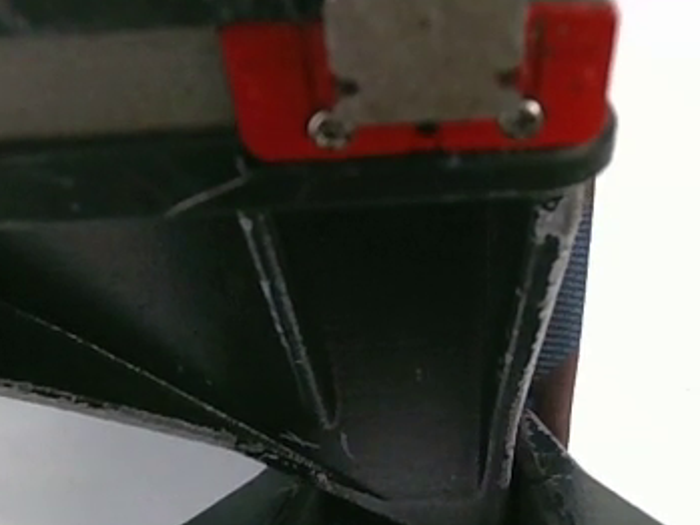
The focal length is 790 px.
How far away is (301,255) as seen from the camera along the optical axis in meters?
0.07

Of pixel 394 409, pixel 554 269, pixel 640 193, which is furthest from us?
pixel 640 193

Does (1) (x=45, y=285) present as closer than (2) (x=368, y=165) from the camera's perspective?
No

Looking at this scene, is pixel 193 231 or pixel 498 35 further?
pixel 193 231

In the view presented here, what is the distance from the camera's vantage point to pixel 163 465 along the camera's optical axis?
0.520 feet

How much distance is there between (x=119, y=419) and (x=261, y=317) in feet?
0.07

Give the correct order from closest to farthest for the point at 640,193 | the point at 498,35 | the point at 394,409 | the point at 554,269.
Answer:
the point at 498,35 < the point at 554,269 < the point at 394,409 < the point at 640,193

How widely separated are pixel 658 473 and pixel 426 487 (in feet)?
0.28

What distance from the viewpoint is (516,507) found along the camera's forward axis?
0.12m

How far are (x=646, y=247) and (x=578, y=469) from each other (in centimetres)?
6.0

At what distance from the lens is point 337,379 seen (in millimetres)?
81

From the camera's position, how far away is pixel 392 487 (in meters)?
0.10

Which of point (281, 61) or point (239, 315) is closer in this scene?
point (281, 61)

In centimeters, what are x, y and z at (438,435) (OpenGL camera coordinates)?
(1.0, -2.0, -8.8)

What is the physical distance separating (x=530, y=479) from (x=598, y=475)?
2.41 inches

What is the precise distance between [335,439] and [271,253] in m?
0.03

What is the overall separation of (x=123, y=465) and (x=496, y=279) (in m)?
0.12

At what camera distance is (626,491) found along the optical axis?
0.525 feet

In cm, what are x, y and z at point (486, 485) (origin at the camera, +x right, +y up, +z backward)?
(1.8, -2.9, -9.9)

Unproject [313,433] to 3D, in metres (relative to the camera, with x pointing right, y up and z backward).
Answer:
(-0.004, -0.020, -0.092)

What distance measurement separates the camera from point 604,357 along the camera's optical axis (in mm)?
154

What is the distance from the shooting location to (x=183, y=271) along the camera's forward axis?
0.08m

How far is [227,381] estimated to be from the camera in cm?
9.1
